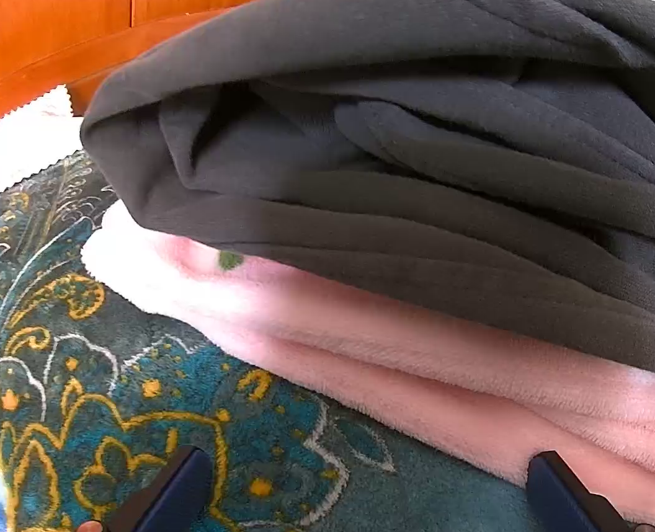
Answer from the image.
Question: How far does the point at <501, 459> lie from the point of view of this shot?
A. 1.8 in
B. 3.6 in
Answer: B. 3.6 in

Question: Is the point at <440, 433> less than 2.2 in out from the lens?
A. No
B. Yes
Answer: A. No

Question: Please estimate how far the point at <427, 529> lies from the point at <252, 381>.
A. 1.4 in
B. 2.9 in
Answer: B. 2.9 in

